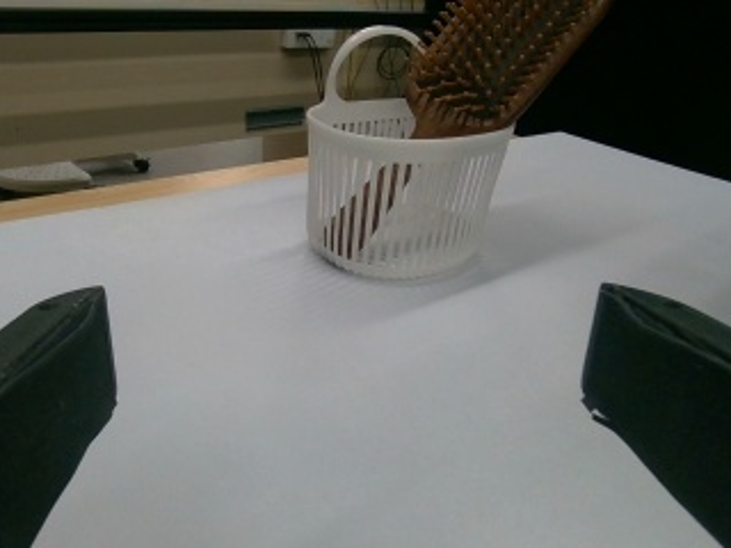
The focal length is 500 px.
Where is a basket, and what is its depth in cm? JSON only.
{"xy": [400, 190], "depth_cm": 27.8}
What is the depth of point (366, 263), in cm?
31.1
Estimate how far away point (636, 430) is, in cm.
8.0
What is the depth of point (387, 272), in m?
0.310
